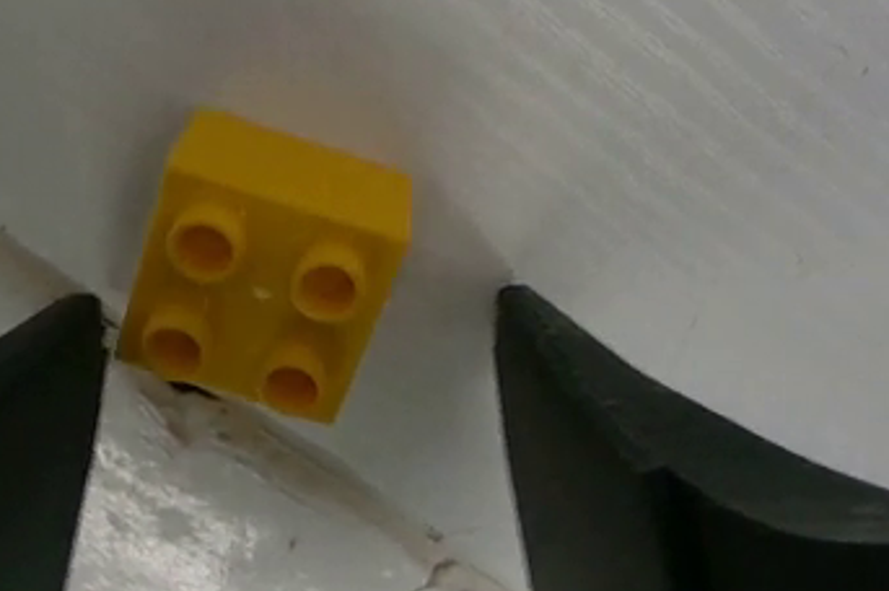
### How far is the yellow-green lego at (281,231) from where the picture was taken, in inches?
5.0

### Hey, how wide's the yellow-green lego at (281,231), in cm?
3.1

